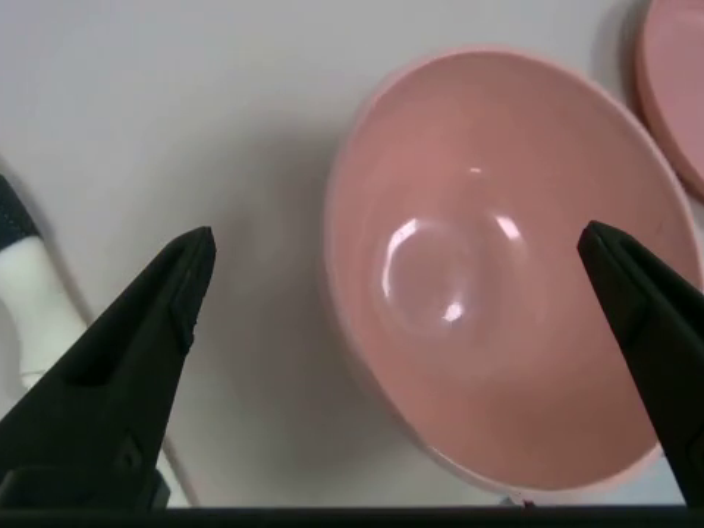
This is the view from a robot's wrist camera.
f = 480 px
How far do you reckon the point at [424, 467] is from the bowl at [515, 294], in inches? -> 4
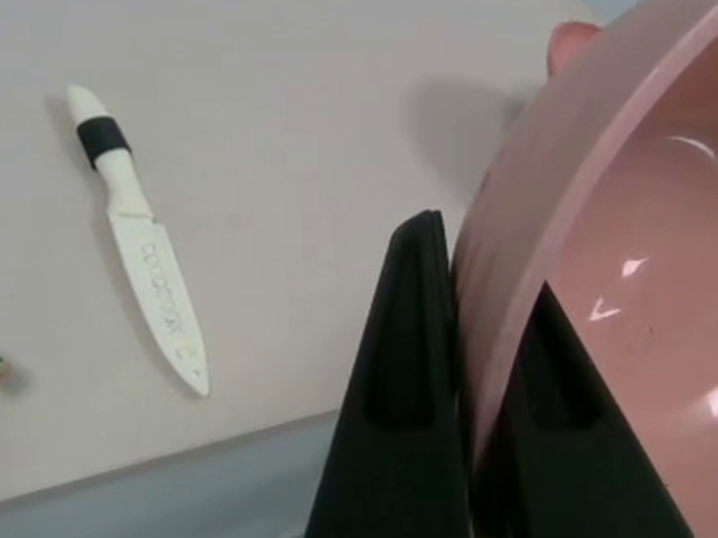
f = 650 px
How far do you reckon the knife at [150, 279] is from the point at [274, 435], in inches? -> 4
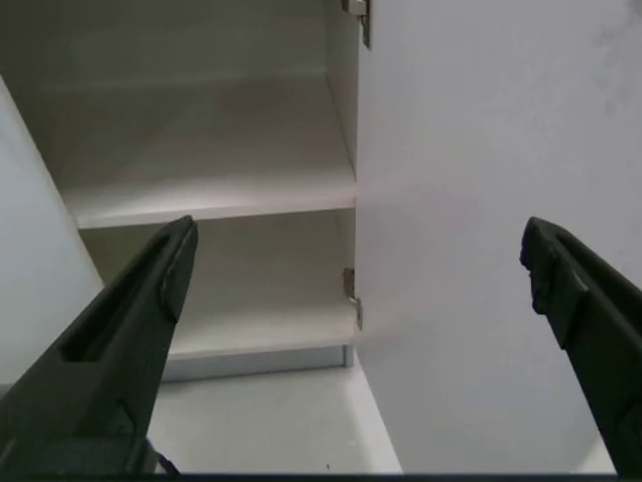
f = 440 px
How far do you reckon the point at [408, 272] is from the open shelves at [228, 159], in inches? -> 14
